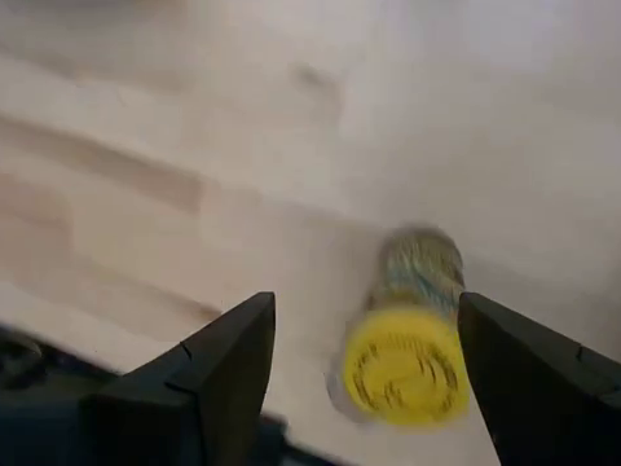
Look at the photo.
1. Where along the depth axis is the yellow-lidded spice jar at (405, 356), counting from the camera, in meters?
0.147 m
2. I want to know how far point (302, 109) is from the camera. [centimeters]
23.7 cm
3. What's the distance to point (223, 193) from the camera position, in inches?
10.6 in
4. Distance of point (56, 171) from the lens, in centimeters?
30.1 cm
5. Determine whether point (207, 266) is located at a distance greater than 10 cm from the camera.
Yes
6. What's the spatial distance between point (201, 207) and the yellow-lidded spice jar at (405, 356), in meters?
0.177 m
